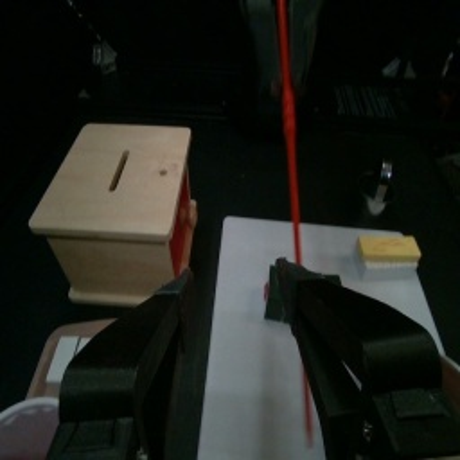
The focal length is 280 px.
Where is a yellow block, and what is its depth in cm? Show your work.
Pixel: (371, 248)
Endpoints: (358, 248), (417, 248)
Apparent size = 417 - 358 = 59 px
Actual size ≈ 7.8 cm
Depth = focal length * actual size / apparent size = 280 * 7.8 / 59 = 37.0 cm
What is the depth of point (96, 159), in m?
0.353
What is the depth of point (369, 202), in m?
0.441
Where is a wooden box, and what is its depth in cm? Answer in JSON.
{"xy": [119, 214], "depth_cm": 30.4}
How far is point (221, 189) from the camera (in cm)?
46.8
